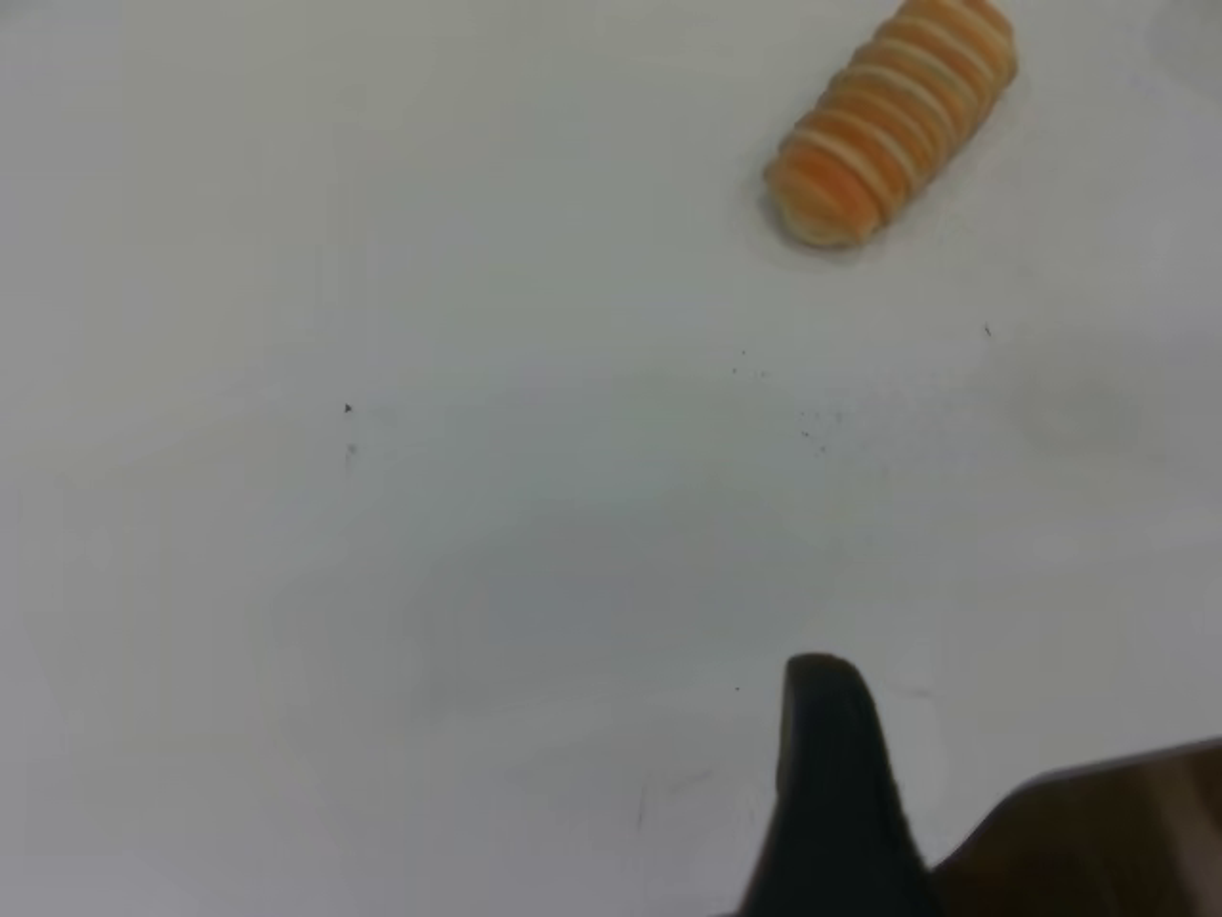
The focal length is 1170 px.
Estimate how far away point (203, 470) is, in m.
0.485
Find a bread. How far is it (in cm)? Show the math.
Location: (919, 86)
Endpoints: (841, 71), (941, 165)
Size in the image = sqrt((941 - 841)^2 + (165 - 71)^2) = 137 px
True size ≈ 6.1 cm
Distance = focal length * true size / size in the image = 1170 * 6.1 / 137 = 52.1 cm
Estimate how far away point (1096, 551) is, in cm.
44.9
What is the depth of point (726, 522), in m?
0.462
